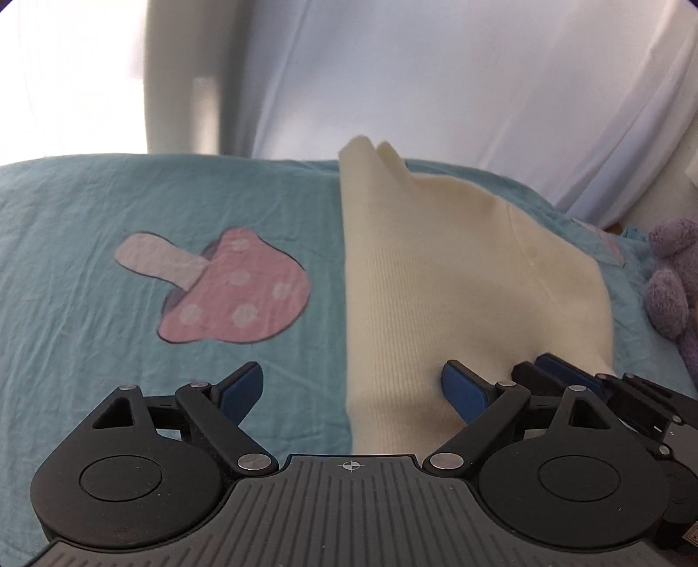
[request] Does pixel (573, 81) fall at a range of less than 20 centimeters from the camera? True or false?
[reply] False
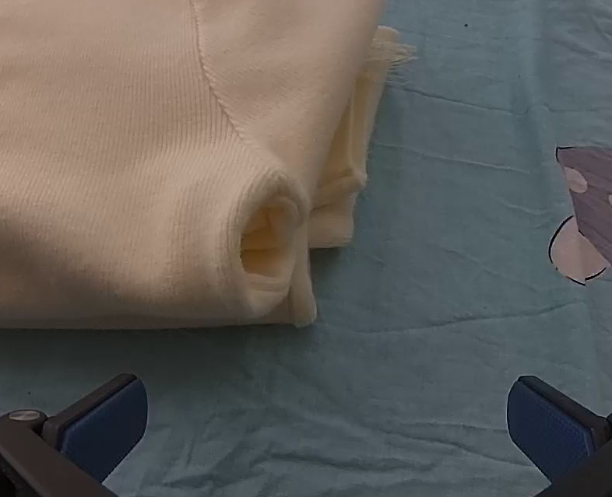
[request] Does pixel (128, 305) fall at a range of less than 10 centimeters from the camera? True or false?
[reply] False
